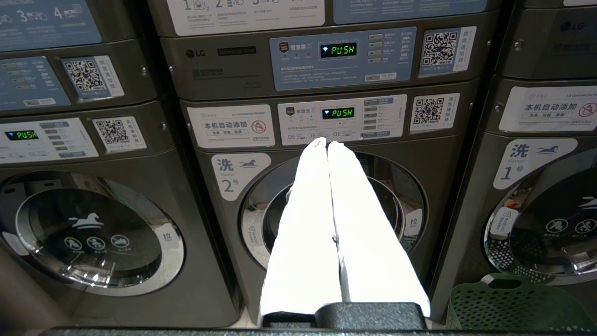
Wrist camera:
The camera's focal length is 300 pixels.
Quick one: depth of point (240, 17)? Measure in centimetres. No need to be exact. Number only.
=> 57
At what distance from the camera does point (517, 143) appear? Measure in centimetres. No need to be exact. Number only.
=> 71
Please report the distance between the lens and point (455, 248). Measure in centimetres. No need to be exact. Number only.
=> 96
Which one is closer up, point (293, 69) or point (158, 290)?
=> point (293, 69)
